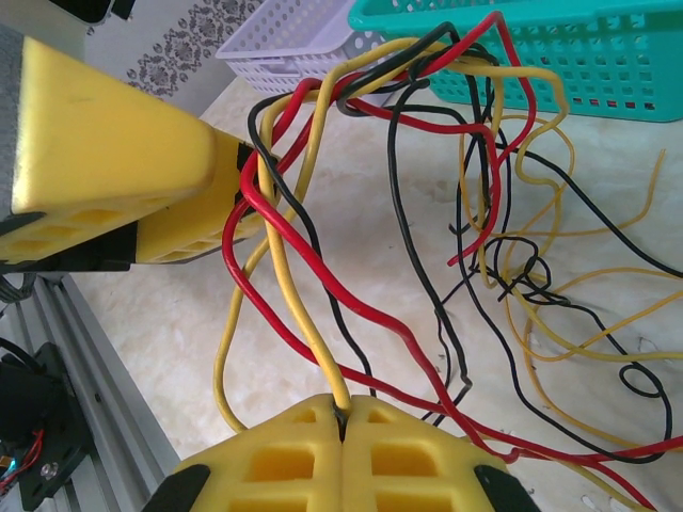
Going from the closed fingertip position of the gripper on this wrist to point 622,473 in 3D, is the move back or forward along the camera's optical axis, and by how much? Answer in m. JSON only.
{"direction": "forward", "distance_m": 0.085}

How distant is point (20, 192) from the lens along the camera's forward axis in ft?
0.26

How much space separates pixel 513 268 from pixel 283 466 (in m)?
0.22

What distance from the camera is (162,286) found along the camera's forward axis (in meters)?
0.44

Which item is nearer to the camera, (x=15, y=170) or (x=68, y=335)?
(x=15, y=170)

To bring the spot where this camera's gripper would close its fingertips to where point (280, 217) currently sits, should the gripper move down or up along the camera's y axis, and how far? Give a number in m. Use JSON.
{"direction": "up", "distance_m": 0.044}

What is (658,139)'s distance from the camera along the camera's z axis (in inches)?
10.03

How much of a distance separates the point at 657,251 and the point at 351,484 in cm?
23.4

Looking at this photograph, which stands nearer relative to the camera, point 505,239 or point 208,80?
point 505,239

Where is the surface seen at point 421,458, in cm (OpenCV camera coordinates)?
(1.3, 3.4, 7.1)

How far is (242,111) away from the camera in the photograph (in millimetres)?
599

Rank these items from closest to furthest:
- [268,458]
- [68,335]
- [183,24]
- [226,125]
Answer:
1. [268,458]
2. [68,335]
3. [226,125]
4. [183,24]

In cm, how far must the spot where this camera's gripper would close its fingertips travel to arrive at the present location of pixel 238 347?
26.0

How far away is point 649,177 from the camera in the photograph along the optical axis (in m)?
0.24

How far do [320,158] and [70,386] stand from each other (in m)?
0.35

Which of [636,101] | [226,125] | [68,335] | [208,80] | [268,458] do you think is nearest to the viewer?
[268,458]

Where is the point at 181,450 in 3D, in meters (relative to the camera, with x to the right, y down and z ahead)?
(-0.117, 0.139, 0.305)

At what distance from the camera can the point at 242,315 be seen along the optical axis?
356 millimetres

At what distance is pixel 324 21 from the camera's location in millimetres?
612

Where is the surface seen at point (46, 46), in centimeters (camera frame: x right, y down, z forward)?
(-5.7, -4.2, 8.1)

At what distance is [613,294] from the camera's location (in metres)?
0.22

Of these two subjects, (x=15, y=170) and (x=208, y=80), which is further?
(x=208, y=80)

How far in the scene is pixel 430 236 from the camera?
0.993ft

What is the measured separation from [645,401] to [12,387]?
0.48 m

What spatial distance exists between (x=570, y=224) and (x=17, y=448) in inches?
19.80

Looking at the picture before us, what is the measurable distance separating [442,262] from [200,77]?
2.029 ft

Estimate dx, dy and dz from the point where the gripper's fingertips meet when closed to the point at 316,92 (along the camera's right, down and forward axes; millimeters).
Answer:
(-7, -79, 16)
